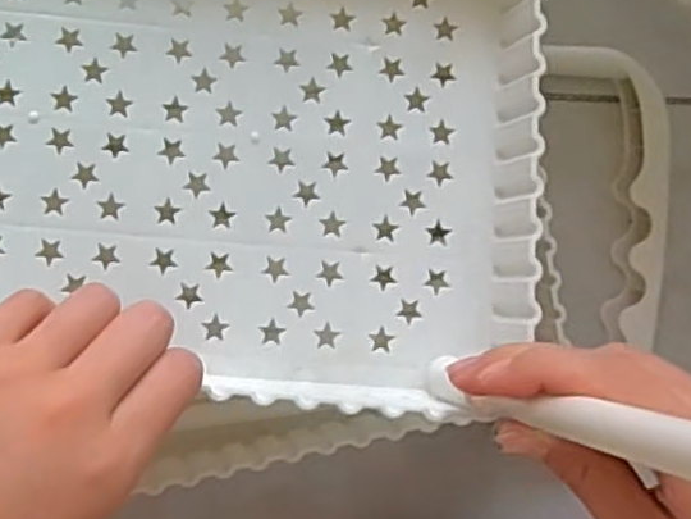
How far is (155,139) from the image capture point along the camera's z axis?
31.3cm

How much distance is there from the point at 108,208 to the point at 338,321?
0.099 m

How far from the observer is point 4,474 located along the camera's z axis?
226mm

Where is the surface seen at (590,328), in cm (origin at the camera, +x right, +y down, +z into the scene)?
(11.3, 3.1, 43.6)

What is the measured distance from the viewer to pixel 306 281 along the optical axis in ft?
1.072

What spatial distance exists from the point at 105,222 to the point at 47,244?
0.023m

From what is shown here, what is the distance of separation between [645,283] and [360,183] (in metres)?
0.166

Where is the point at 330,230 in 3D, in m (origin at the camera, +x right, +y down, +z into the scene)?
(-0.007, -0.012, 0.330)

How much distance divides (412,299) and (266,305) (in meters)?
0.058

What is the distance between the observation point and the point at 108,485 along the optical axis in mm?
237

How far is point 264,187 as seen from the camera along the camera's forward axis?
1.064 ft

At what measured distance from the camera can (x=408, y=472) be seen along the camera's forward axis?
1.407 feet

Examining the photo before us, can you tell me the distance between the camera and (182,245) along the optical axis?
315 millimetres

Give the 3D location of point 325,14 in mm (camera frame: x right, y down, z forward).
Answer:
(-9, -99, 333)

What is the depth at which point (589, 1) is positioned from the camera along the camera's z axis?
41.8 centimetres

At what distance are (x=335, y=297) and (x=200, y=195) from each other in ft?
0.216

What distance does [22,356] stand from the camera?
0.803 ft
